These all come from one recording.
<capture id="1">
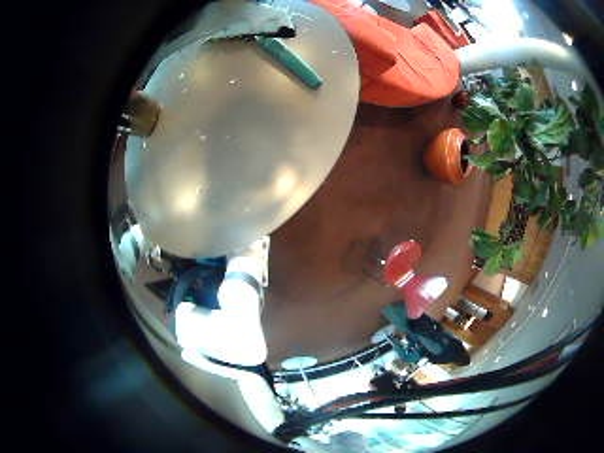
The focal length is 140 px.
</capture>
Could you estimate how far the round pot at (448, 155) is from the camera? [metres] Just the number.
1.25

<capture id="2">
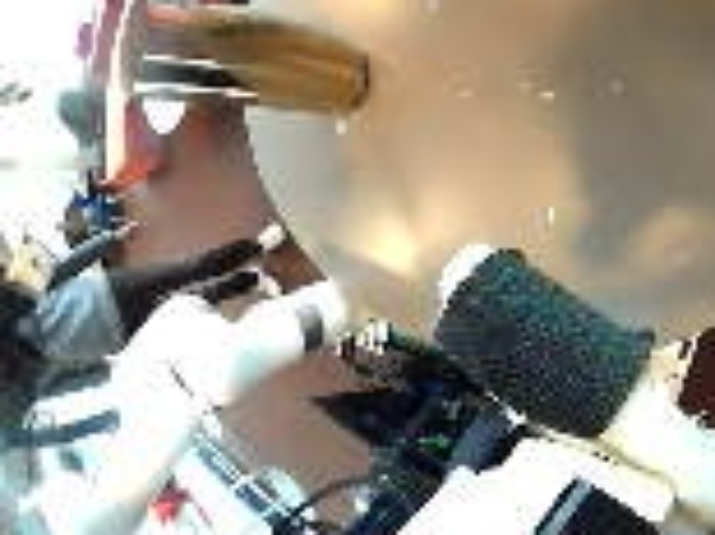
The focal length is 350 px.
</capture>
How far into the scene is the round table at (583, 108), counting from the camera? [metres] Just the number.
0.26

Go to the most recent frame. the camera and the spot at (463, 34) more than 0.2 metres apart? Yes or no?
yes

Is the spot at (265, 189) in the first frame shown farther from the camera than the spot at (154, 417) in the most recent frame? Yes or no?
no

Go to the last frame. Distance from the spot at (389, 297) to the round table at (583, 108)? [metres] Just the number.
0.34

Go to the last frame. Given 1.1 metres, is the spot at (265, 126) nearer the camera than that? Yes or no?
yes

